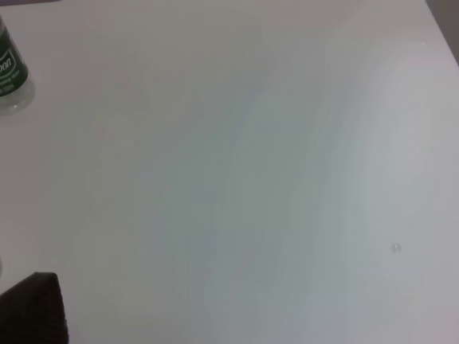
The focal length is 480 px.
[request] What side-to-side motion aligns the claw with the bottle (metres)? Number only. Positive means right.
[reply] -0.223
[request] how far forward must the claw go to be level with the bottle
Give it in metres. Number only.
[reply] 0.359
